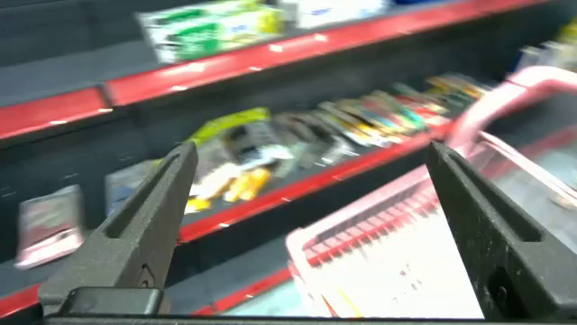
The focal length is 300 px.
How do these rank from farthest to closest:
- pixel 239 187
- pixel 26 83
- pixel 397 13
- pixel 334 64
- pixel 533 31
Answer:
pixel 533 31, pixel 334 64, pixel 239 187, pixel 397 13, pixel 26 83

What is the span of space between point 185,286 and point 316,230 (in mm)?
782

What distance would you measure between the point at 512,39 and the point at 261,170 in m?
1.32

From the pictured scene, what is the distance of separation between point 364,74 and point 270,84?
0.38 metres

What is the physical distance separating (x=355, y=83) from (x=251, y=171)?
57.3 centimetres

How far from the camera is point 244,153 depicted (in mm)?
831

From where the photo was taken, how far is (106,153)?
0.91m

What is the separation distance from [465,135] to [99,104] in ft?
2.13

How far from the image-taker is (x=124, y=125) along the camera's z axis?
2.895 feet

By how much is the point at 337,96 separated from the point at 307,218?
49.8cm

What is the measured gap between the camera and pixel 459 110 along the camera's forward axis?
1.06m

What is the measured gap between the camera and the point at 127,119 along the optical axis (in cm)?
87.4

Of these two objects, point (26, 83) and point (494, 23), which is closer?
point (26, 83)

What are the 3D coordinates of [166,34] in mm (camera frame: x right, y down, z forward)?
(-186, -215, 482)

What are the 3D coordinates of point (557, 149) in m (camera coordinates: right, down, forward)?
(1.440, -0.097, 1.533)

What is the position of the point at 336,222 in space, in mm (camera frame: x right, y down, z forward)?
(94, 94, 506)

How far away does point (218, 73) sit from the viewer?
1.758 ft

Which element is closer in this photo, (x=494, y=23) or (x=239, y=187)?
(x=239, y=187)

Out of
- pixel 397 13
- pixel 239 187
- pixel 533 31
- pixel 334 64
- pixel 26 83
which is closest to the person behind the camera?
pixel 26 83

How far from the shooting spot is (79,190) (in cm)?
90.2

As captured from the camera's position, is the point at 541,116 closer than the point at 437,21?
No

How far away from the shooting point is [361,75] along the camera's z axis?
1105 millimetres

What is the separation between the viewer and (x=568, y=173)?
147.6 centimetres
